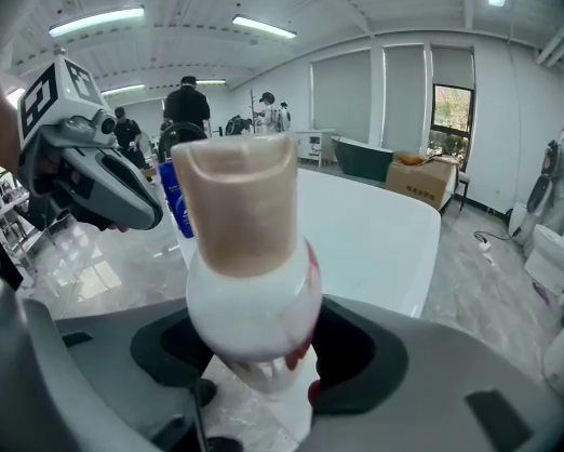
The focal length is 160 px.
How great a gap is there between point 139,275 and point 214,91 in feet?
19.837

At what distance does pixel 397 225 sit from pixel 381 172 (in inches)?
108.44

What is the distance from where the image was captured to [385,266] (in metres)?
0.312

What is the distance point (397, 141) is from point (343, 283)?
374.3cm

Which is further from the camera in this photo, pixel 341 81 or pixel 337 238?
pixel 341 81

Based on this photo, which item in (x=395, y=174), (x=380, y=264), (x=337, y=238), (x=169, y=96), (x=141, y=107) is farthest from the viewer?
(x=141, y=107)

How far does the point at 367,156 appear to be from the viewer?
256.8 cm

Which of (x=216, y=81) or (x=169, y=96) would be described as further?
(x=216, y=81)

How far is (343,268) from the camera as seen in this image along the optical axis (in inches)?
12.61

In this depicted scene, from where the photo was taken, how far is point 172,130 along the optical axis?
48.8cm

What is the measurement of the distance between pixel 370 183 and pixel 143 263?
10.683ft

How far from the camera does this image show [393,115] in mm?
2489

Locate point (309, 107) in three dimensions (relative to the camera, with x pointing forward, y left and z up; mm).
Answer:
(3484, -752, 2952)

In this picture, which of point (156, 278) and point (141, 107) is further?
point (141, 107)

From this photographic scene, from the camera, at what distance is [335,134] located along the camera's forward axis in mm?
3408

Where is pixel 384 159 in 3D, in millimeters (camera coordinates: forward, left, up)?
(2434, -1769, 1087)

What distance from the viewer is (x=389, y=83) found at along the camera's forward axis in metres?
2.198

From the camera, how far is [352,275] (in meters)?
0.304

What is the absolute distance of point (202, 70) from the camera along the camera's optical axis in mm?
3037

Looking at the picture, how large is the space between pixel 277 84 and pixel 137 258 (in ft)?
16.746

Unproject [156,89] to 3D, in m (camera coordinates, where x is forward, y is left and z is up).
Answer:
(3.278, 4.033, 4.355)

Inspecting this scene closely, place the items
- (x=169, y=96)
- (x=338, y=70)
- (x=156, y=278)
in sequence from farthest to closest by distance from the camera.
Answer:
(x=338, y=70) > (x=169, y=96) > (x=156, y=278)

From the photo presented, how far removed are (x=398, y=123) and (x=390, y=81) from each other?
0.860 m
